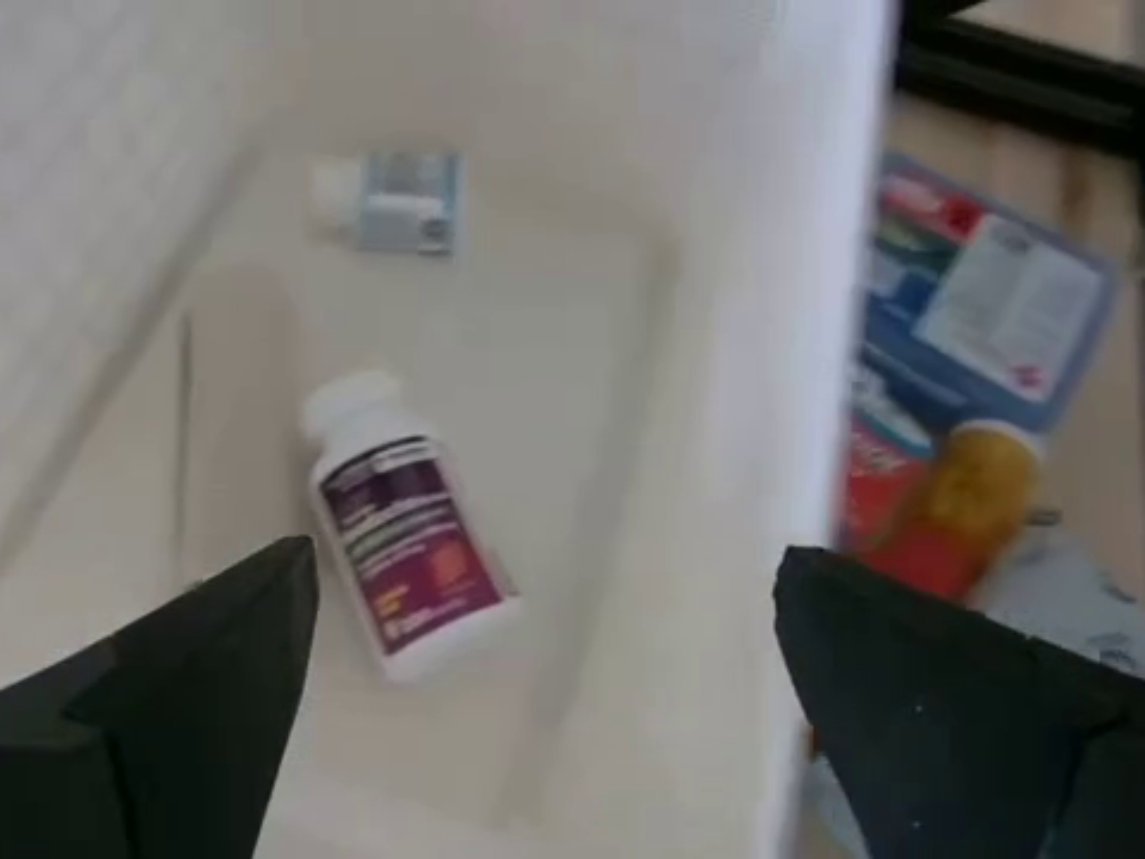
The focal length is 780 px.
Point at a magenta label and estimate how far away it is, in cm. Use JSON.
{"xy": [404, 526], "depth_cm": 30.6}
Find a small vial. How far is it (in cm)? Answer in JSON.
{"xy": [387, 199], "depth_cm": 43.2}
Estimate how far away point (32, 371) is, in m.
0.34
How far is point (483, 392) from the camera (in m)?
0.41
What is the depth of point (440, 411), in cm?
40.8
